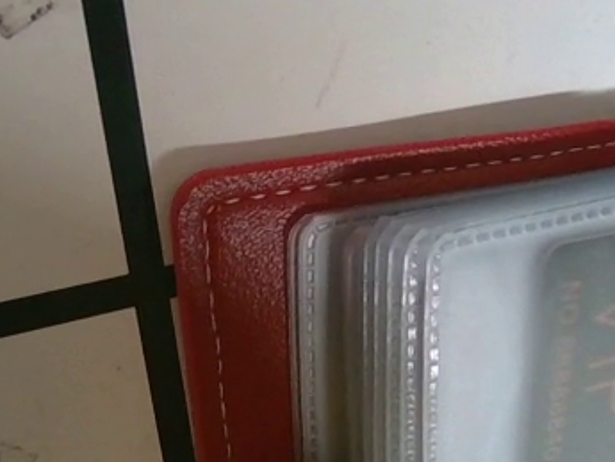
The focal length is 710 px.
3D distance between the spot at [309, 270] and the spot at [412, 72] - 2.6 centimeters
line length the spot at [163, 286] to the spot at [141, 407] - 1.5 centimeters
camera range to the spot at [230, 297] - 8.0 centimeters
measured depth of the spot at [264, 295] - 8.1 centimeters
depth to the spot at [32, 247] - 7.2 centimeters
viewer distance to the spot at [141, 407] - 8.2 centimeters
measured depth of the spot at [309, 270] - 8.0 centimeters
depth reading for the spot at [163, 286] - 7.8 centimeters
